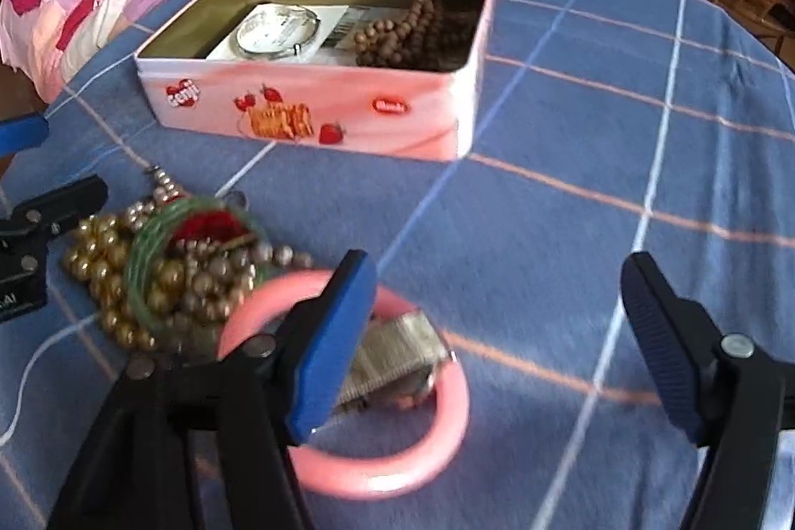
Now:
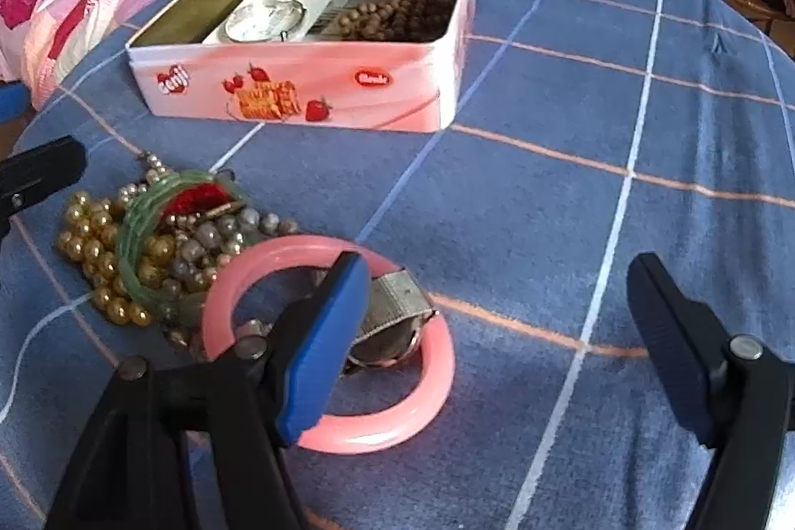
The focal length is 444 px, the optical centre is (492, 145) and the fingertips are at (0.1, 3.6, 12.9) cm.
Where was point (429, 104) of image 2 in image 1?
[447, 133]
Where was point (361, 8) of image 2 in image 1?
[377, 25]
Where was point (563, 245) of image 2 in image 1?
[578, 286]
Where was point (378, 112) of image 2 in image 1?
[394, 138]
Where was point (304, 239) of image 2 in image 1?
[318, 274]
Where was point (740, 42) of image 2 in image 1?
[758, 72]
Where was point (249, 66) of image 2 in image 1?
[262, 86]
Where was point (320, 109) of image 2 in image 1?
[334, 133]
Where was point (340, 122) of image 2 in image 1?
[354, 146]
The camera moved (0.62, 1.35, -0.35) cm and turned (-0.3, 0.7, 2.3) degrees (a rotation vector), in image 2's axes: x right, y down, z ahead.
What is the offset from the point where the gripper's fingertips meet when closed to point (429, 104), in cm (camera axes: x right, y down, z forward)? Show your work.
Same point in image 1: (447, 133)
Lens distortion: small
Without the rotation = (447, 133) rotated by (0.3, -0.7, -2.3) degrees = (441, 133)
Disparity in y = 133 - 104 = 29 px
Pixels from centre = 133 - 145 = -12 px
Depth = (focal length · move down - pixels from centre · move ahead) / disparity = (444 · 1.35 - (-12) · (-0.35)) / 29 = (599.4 - 4.2) / 29 = 595.2 / 29 = 20.5 cm
Right of the camera = (x - centre x) · depth / focal length = (429 - 492) · 20.5 / 444 = -2.9 cm
Down from the camera = (y - centre y) · depth / focal length = (104 - 145) · 20.5 / 444 = -1.9 cm
From the fingertips = (right, down, depth) - fingertips = (-2.9, -1.9, 20.5) - (0.1, 3.6, 12.9) = (-3.0, -5.5, 7.6) cm
Between the fingers? no
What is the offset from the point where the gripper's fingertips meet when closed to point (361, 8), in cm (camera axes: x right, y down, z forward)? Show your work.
Same point in image 1: (377, 25)
Lens distortion: too large to triangulate
Depth ≈ 24.8 cm
Right of the camera ≈ -7.9 cm
Down from the camera ≈ -8.2 cm
From the fingertips = (right, down, depth) - fingertips = (-7.9, -8.2, 24.8) - (0.1, 3.6, 12.9) = (-8.0, -11.8, 11.9) cm
Between the fingers? no
